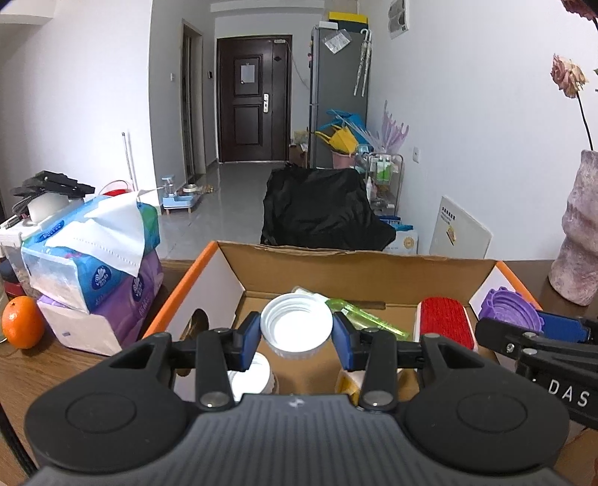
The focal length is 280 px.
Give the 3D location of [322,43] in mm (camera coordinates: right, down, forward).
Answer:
(240, -1964, 2131)

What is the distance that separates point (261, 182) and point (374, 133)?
1570 millimetres

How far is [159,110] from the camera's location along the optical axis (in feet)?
7.107

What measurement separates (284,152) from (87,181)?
300.7 centimetres

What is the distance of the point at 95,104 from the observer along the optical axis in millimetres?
1821

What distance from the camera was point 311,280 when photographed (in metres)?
0.299

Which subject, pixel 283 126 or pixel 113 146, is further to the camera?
pixel 283 126

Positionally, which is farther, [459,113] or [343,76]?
[343,76]

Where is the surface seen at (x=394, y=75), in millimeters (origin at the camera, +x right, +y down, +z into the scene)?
(721, -1287, 1690)

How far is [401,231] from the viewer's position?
1522mm

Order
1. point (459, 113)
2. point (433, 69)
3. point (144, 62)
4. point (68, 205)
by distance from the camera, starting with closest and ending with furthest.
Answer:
point (68, 205) → point (459, 113) → point (433, 69) → point (144, 62)

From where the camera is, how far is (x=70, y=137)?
1924mm

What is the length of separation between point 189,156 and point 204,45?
5.619 feet

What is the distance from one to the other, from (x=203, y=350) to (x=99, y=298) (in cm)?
17.8

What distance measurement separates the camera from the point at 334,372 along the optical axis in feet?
0.758

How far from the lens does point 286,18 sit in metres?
3.188

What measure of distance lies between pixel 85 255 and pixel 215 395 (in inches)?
7.88

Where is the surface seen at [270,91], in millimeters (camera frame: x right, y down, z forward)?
(-416, -2448, 3841)

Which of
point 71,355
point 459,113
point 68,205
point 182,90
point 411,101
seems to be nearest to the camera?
point 71,355

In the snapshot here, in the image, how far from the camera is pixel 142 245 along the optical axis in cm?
24.2

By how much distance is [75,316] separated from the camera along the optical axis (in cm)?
19.0

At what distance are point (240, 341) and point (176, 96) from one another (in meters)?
3.220

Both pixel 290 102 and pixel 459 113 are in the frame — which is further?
pixel 290 102
